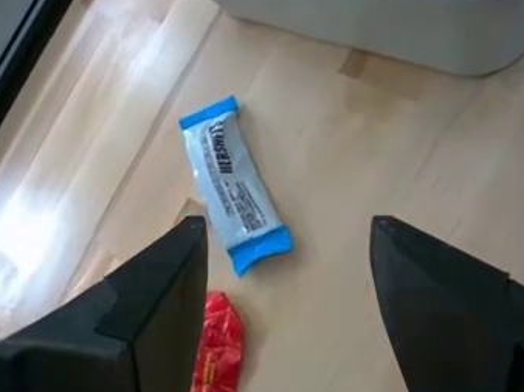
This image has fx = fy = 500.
In a top-to-bottom list of what's in the photo, would the red packet at x=214, y=354 be placed ahead of the blue-and-white bar?
No.

Turn the image upside down: which of the red packet at x=214, y=354 or the blue-and-white bar would now appear lower?
The blue-and-white bar.

